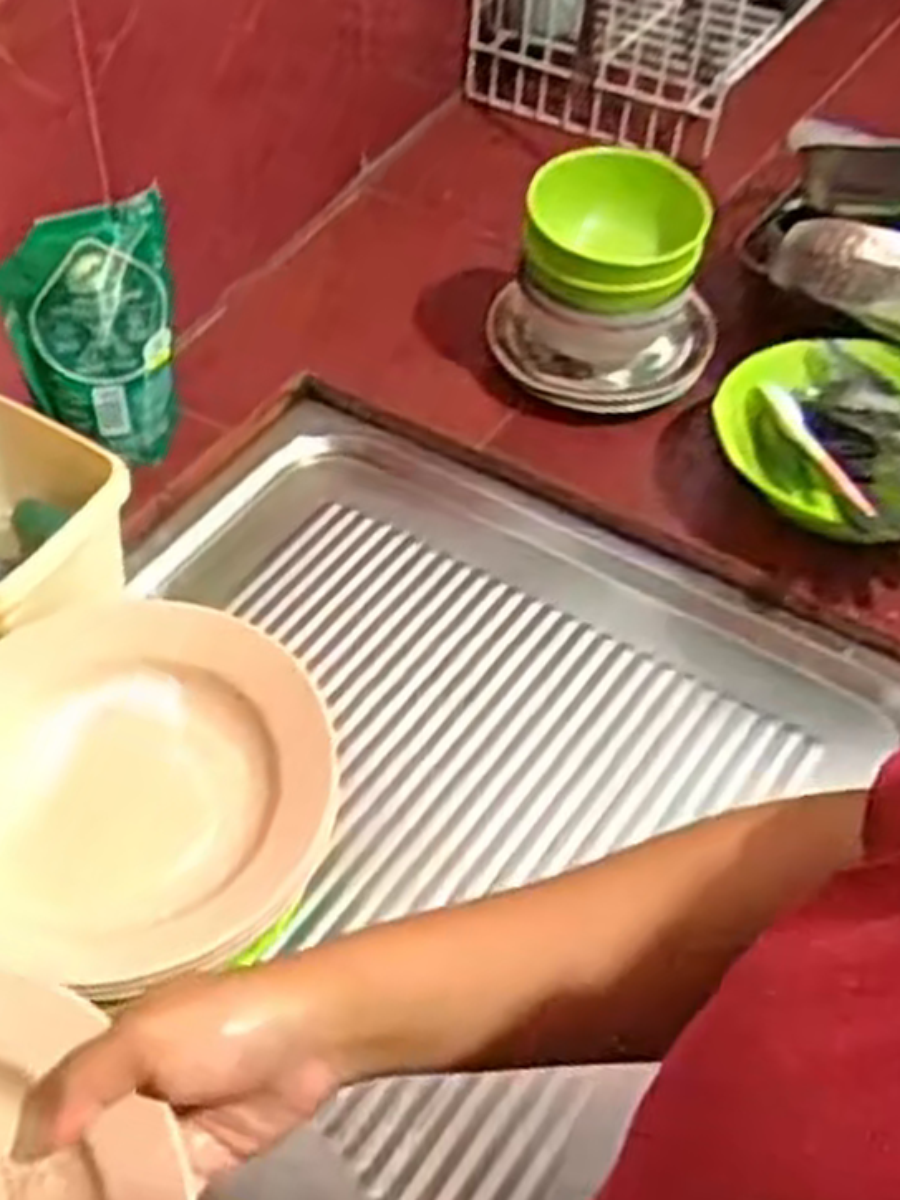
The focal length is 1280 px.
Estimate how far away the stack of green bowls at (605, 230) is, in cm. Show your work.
Opposite edges: (521, 230), (710, 230)
Actual size: about 11.9 cm
Size in pixels = 710 - 521 = 189 px
Distance from the camera = focal length * actual size / size in pixels = 1280 * 11.9 / 189 = 80.6 cm
